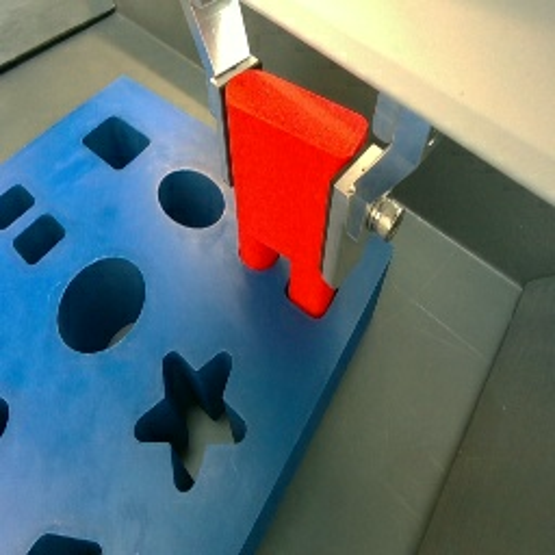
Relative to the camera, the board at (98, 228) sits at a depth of 7.7 inches.
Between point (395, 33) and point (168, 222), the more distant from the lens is point (168, 222).
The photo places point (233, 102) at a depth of 4.8 inches.
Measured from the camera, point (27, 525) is 5.1 inches away.
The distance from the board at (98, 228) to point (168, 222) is 1.6 inches.
